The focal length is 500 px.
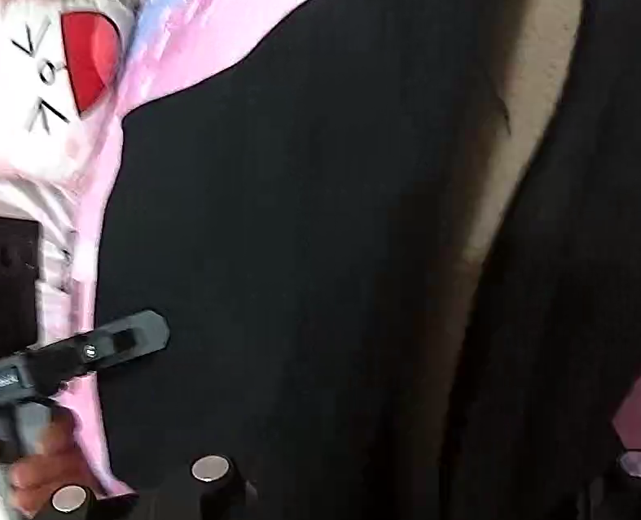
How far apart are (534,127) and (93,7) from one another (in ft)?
2.883

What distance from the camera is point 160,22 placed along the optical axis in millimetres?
660

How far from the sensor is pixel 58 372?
0.656ft

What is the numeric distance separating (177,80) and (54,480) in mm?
377

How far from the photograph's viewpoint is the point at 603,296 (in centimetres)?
8.6

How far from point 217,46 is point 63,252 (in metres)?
0.747

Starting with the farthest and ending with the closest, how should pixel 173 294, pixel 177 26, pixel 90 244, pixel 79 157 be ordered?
1. pixel 79 157
2. pixel 90 244
3. pixel 177 26
4. pixel 173 294

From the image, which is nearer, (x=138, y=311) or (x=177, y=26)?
(x=138, y=311)

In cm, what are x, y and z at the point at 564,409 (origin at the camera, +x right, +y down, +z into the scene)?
(4.4, 2.9, 8.3)

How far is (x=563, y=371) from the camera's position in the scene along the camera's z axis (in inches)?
3.36

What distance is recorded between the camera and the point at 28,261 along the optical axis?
0.943 feet

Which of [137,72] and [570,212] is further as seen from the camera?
[137,72]

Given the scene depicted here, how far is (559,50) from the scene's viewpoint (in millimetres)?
90

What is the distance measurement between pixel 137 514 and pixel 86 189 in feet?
3.030

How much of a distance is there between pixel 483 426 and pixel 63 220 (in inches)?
40.89

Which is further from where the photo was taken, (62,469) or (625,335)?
(62,469)

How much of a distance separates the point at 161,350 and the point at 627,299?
199 mm

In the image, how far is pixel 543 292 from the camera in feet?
0.282

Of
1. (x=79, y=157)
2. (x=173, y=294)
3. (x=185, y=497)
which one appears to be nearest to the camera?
(x=185, y=497)

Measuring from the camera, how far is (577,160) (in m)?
0.088

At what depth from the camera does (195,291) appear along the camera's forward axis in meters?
0.217

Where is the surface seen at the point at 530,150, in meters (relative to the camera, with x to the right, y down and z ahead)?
(0.040, -0.021, 0.090)

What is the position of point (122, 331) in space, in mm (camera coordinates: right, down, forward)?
(-91, 32, 218)
